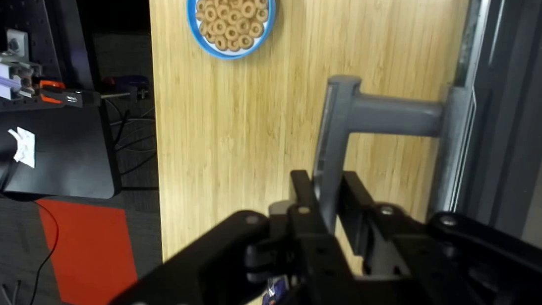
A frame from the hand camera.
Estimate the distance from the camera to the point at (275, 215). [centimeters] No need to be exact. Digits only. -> 13
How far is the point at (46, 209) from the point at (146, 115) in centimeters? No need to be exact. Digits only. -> 88
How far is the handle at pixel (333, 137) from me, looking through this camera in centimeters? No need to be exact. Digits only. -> 16
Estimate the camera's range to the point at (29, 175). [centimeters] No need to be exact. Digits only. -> 58
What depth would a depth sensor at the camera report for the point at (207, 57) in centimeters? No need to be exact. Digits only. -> 44
